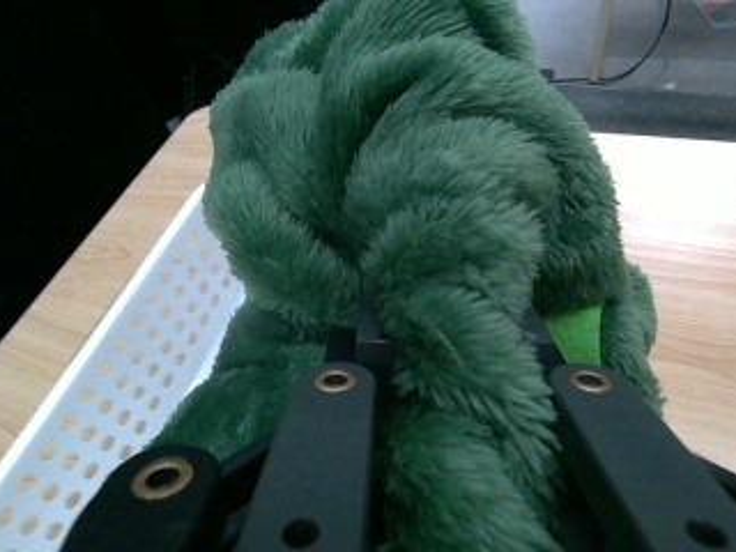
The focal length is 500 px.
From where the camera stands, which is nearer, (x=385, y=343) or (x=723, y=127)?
(x=385, y=343)

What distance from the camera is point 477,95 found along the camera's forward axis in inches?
3.33

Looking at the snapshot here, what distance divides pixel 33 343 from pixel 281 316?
0.362 m

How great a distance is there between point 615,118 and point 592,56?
0.230 m

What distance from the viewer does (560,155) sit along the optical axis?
0.086 metres

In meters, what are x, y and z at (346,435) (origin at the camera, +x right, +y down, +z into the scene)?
(-0.003, 0.020, 0.063)

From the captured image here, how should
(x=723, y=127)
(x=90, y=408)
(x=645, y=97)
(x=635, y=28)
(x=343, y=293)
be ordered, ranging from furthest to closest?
(x=635, y=28), (x=645, y=97), (x=723, y=127), (x=90, y=408), (x=343, y=293)

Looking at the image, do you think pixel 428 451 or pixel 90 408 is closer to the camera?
pixel 428 451

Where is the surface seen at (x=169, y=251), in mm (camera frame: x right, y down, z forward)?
(-115, -14, 296)

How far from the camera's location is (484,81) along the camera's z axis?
0.276 feet

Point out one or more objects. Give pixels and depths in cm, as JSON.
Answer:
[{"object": "toy", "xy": [424, 231], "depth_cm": 8.1}]

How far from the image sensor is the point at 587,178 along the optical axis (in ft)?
0.287

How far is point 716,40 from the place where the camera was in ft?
4.696

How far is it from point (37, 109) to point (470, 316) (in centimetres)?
122.5

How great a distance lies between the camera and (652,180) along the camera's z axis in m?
0.352

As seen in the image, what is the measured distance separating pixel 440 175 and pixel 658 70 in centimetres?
166.9

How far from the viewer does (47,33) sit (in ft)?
3.287

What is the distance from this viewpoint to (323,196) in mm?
97
